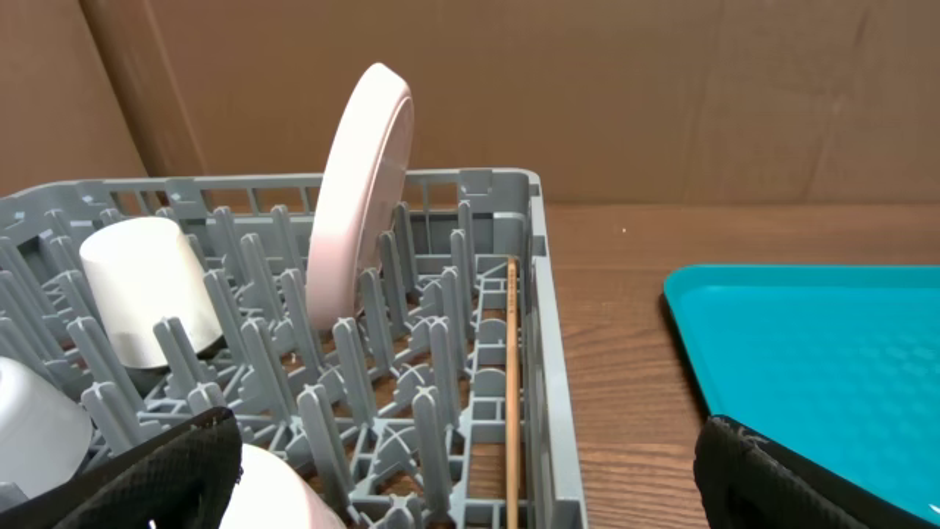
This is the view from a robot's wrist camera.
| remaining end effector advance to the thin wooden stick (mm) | 307 |
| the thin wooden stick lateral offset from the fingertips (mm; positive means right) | 34 |
